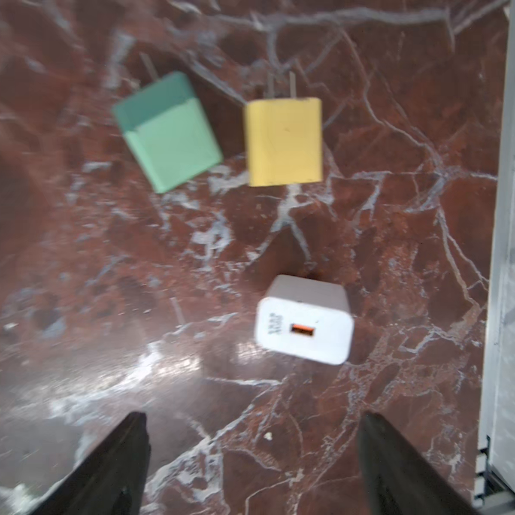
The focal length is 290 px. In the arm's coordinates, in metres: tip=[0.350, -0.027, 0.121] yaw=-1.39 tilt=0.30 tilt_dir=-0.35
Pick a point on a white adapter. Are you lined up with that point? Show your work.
White adapter: at (303, 313)
Where the gripper would land: (230, 300)
Error right in the image: about 0.036 m
Error up in the image: about 0.011 m (as if seen from straight overhead; perspective puts the point's pixel below the landing spot)
Image right, in the arm's axes = (cos(yaw), sin(yaw)) = (cos(-1.39), sin(-1.39)) = (0.180, -0.984)
Image up, in the arm's axes = (-sin(yaw), cos(yaw)) = (0.984, 0.180)
Move = error right * image right + error up * image up = 0.036 * (0.180, -0.984) + 0.011 * (0.984, 0.180) = (0.017, -0.033) m
Target = tip + move = (0.350, -0.027) + (0.017, -0.033) = (0.367, -0.060) m
Length of the move = sqrt(0.017^2 + (-0.033)^2) = 0.037 m
Lined up (within 0.02 m)? 0.037 >= 0.02, so no
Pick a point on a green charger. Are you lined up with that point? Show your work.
Green charger: at (160, 116)
Where the gripper would land: (230, 300)
Error right in the image: about -0.037 m
Error up in the image: about 0.104 m
Image right, in the arm's axes = (cos(yaw), sin(yaw)) = (cos(-1.39), sin(-1.39)) = (0.180, -0.984)
Image up, in the arm's axes = (-sin(yaw), cos(yaw)) = (0.984, 0.180)
Move = error right * image right + error up * image up = -0.037 * (0.180, -0.984) + 0.104 * (0.984, 0.180) = (0.096, 0.055) m
Target = tip + move = (0.350, -0.027) + (0.096, 0.055) = (0.446, 0.028) m
Length of the move = sqrt(0.096^2 + 0.055^2) = 0.111 m
Lined up (within 0.02 m)? 0.111 >= 0.02, so no
